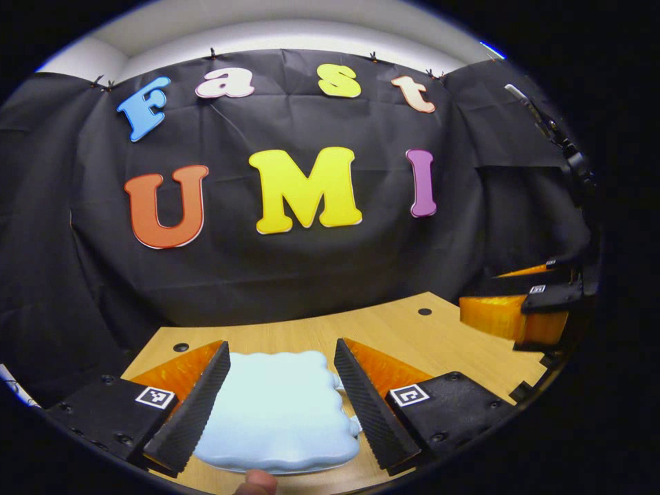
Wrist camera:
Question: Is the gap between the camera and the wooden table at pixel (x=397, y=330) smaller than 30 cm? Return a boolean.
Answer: False

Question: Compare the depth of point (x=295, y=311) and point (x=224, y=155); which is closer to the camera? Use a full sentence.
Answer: Of the two, point (x=295, y=311) and point (x=224, y=155), the one nearest the camera is point (x=224, y=155).

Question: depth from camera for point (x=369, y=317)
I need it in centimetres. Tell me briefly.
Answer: The z-distance from the camera to point (x=369, y=317) is 71.2 cm.

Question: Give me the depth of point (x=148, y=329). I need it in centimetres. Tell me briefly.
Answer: Point (x=148, y=329) is at a depth of 58.2 cm.

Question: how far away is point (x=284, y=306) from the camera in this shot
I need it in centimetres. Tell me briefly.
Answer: The image puts point (x=284, y=306) at a depth of 73.3 cm.

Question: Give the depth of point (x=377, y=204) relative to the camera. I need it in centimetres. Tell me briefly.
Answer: The camera sees point (x=377, y=204) at a depth of 76.5 cm.

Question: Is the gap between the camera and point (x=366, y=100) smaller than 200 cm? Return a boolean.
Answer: True

